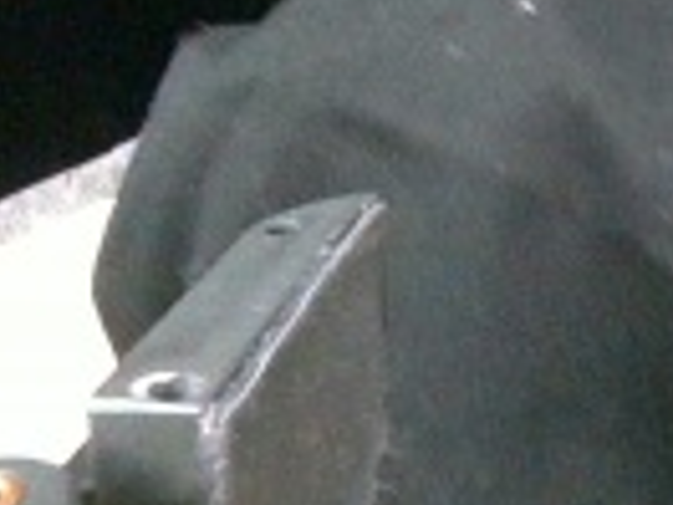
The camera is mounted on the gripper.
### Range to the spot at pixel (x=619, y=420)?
164 millimetres

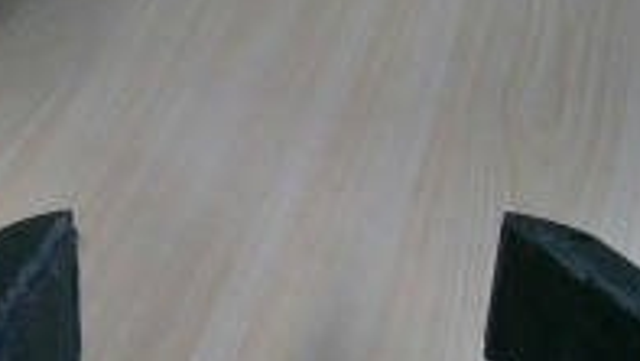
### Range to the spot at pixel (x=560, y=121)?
245 millimetres

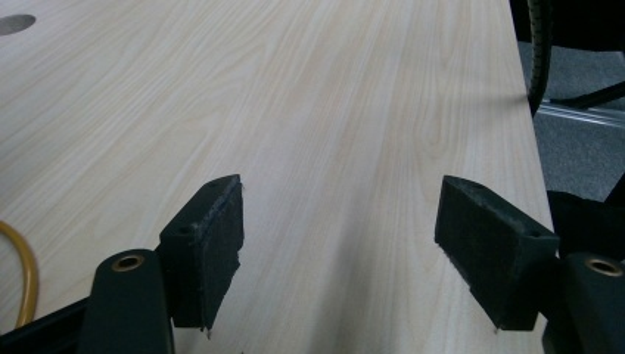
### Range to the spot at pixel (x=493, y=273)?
78 millimetres

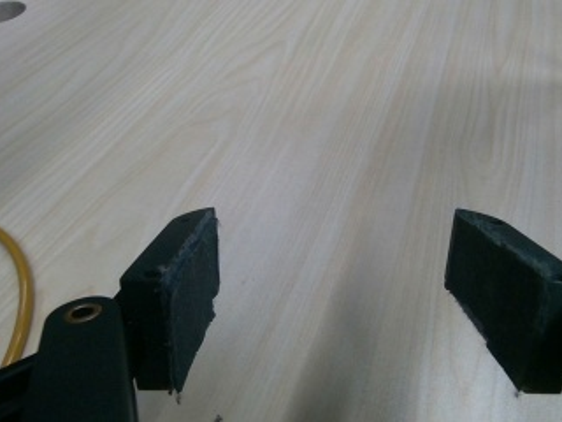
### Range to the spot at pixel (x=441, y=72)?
281 millimetres

